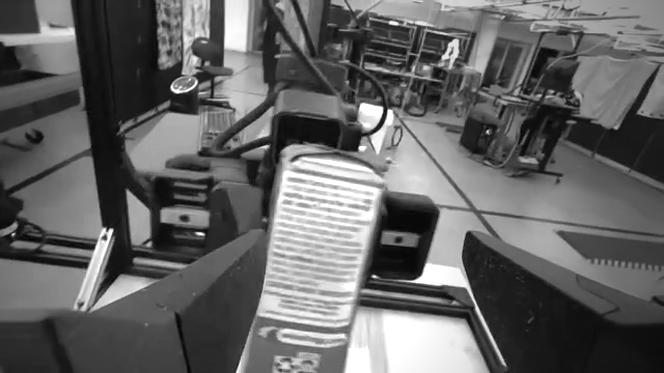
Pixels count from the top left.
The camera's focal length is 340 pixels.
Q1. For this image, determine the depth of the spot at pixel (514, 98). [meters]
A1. 4.01 meters

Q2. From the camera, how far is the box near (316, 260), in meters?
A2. 0.13 meters

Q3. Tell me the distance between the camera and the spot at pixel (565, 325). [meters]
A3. 0.07 meters

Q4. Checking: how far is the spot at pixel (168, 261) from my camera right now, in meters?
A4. 0.69 meters

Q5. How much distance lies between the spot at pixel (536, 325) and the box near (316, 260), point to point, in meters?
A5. 0.07 meters

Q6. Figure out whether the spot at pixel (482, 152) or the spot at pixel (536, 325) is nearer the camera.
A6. the spot at pixel (536, 325)

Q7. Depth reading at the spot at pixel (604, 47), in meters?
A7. 4.30 meters

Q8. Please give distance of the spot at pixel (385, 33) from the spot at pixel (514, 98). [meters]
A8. 2.46 meters

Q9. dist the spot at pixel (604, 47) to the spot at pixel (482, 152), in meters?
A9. 2.08 meters

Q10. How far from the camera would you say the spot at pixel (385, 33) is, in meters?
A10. 5.48 meters

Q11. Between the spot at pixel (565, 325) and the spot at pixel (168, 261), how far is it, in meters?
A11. 0.75 meters

